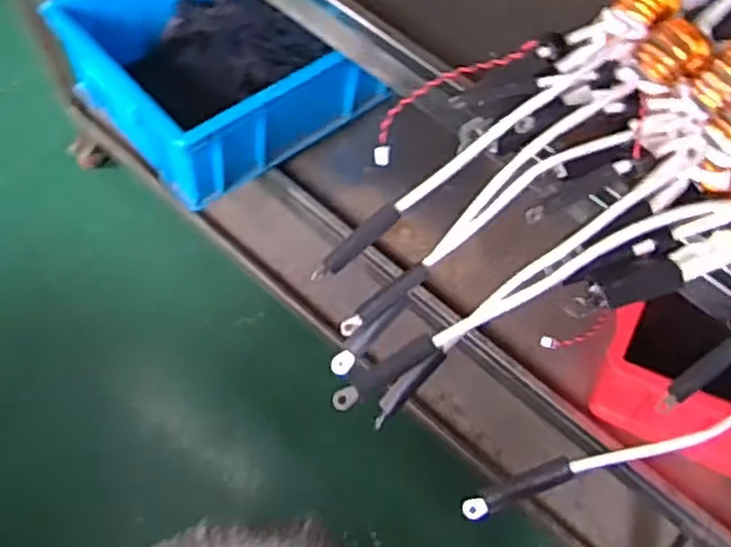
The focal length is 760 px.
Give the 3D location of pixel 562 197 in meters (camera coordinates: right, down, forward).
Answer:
(0.151, -0.058, 0.577)

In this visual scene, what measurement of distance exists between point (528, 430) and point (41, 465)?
0.913m

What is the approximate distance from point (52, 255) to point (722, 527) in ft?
4.511

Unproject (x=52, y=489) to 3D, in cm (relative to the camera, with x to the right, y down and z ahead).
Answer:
(-59.1, 40.7, 143.0)

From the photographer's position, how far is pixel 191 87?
1.051 meters

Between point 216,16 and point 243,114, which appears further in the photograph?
point 216,16

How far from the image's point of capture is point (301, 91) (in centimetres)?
96.9

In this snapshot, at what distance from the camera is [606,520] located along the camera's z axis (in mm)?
1212

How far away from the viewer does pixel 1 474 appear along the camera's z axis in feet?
4.661

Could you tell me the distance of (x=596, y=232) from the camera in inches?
20.62

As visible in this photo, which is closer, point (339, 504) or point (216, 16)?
point (216, 16)

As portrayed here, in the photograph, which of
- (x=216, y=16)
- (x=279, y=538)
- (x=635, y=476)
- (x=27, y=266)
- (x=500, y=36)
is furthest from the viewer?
(x=27, y=266)

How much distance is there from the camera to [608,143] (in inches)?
21.78

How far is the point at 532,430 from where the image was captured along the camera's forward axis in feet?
4.162

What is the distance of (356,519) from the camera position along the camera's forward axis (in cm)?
134.3

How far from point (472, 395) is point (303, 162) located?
0.513m

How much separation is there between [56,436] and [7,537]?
0.195m

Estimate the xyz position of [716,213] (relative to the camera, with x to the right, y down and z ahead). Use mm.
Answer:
(257, -44, 551)

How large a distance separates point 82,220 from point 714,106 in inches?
56.23

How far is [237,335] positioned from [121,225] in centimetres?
39.7

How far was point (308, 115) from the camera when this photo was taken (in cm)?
101.8

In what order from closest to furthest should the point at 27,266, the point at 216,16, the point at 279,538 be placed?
the point at 279,538 → the point at 216,16 → the point at 27,266
